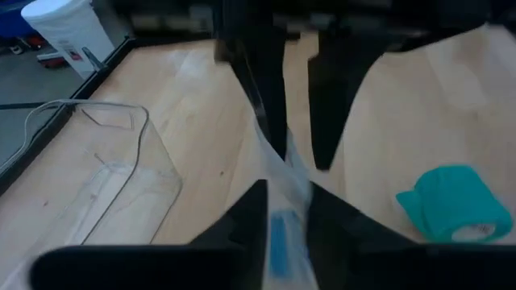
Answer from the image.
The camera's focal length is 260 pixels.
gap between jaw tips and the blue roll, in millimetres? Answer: 168 mm
